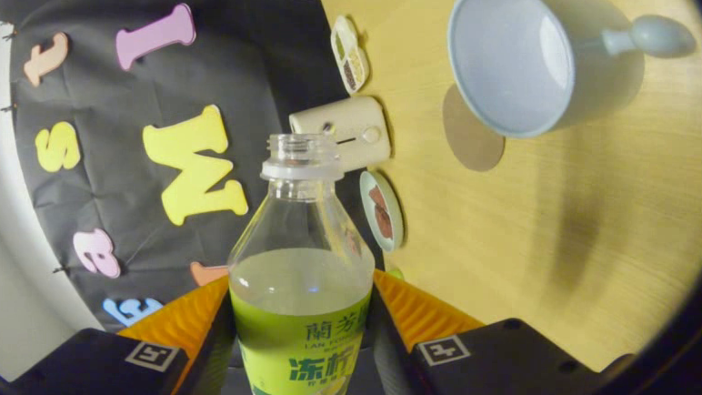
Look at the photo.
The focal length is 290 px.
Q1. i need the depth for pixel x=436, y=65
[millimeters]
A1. 335 mm

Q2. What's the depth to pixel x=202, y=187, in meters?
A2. 0.766 m

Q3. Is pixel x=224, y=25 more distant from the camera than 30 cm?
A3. yep

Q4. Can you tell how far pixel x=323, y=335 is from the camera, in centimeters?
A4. 10.8 cm

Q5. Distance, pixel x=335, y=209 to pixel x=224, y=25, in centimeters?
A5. 80.3 cm

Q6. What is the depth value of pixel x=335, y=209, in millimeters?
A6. 117 mm

